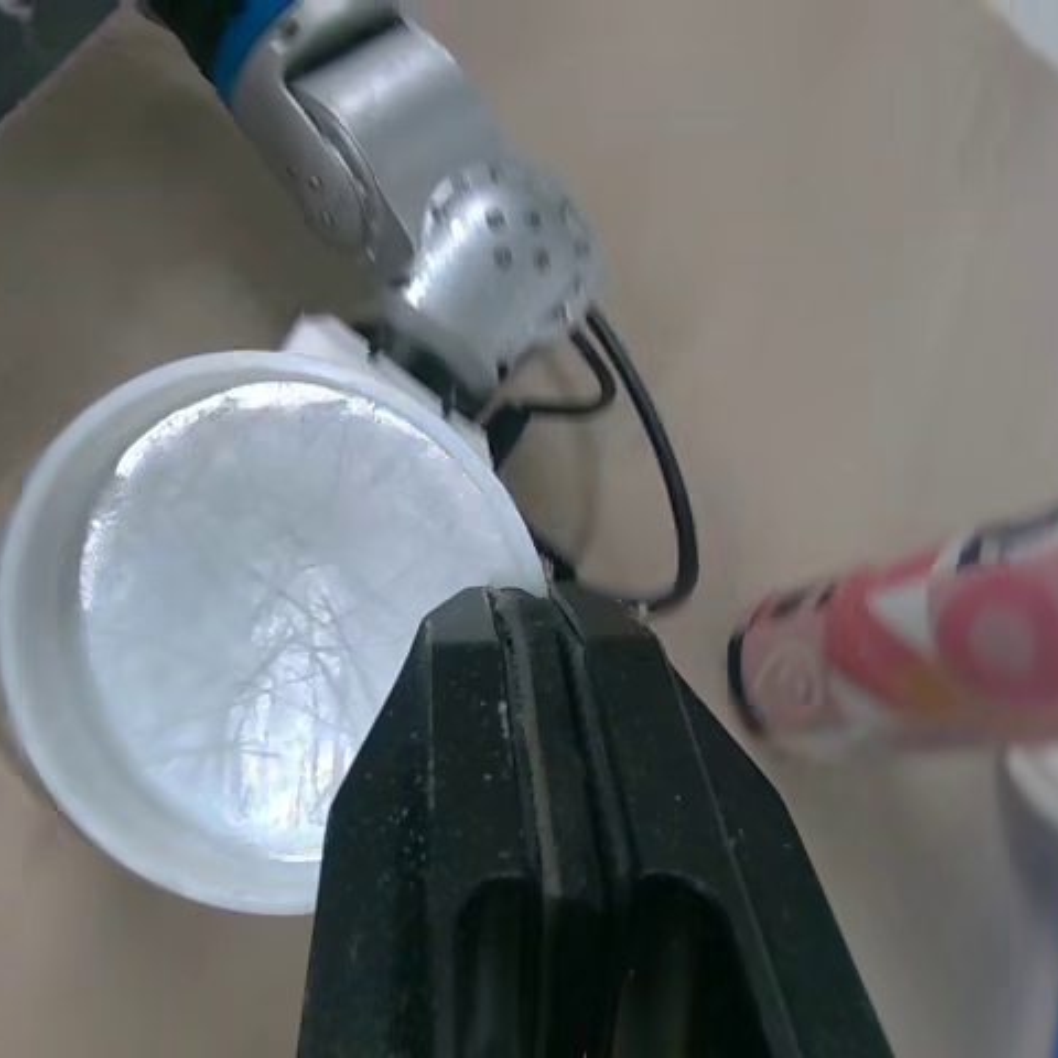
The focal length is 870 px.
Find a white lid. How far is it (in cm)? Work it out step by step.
Pixel: (232, 545)
Endpoints: (75, 820), (394, 386)
Size in the image = sqrt((394 - 75)^2 + (820 - 386)^2) = 539 px
Actual size ≈ 6.5 cm
Depth = focal length * actual size / size in the image = 870 * 6.5 / 539 = 10.5 cm
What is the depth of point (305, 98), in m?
0.234
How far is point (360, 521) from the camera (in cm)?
11.2
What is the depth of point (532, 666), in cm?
7.2
